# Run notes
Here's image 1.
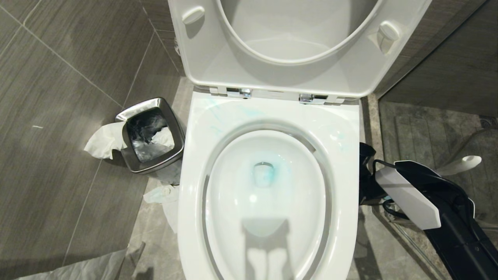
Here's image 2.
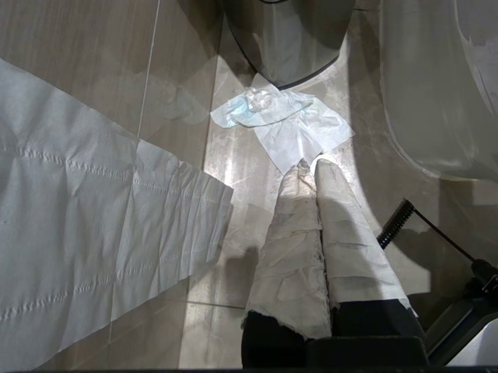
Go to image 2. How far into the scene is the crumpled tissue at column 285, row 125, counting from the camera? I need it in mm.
~695 mm.
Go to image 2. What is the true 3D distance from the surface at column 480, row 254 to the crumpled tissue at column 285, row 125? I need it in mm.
~485 mm.
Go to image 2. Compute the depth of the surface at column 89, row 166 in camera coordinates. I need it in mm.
~157 mm.
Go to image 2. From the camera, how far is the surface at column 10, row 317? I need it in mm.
~119 mm.
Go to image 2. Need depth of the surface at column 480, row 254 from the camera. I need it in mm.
~627 mm.
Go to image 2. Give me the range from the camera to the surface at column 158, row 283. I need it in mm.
~258 mm.
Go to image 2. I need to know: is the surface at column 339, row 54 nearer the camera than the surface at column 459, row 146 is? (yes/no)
No.
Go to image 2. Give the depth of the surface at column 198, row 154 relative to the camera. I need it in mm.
~684 mm.
